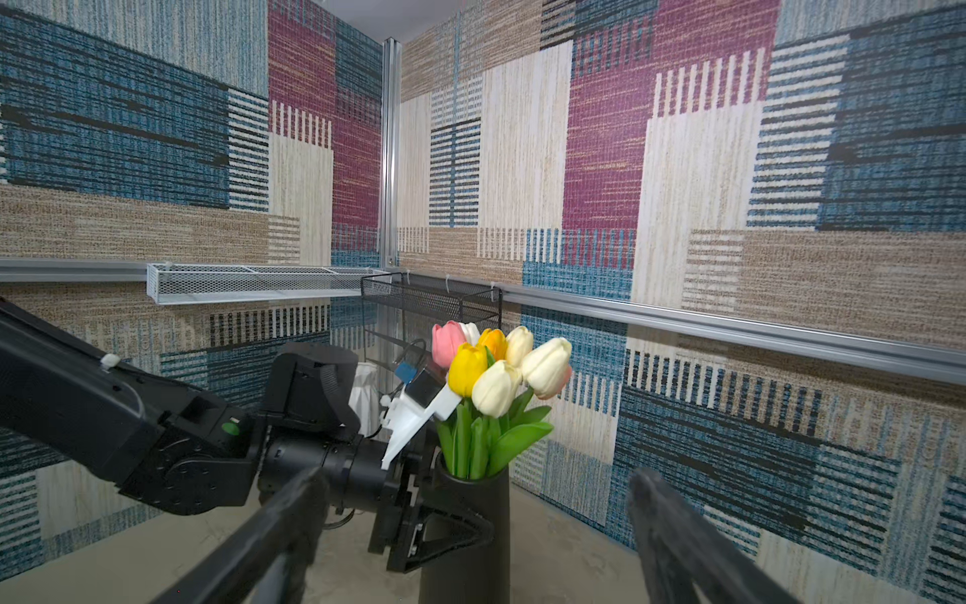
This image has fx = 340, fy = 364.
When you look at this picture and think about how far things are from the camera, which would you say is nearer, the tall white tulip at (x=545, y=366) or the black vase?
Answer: tall white tulip
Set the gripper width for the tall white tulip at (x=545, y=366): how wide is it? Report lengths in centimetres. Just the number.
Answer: 4.0
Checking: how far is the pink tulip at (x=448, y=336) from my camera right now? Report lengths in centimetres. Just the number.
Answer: 33.2
